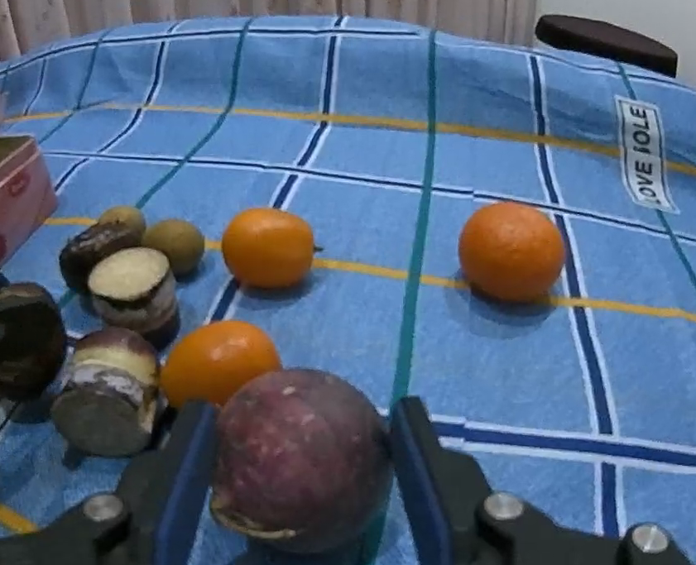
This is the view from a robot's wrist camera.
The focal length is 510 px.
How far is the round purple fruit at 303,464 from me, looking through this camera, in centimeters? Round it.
I'd estimate 11 centimeters.
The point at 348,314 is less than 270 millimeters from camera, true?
yep
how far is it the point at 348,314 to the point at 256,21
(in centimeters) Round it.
30 centimeters
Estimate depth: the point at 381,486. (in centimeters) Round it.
It's roughly 12 centimeters from the lens.
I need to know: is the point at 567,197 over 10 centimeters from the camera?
yep
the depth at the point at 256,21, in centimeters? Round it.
It's roughly 38 centimeters from the lens.
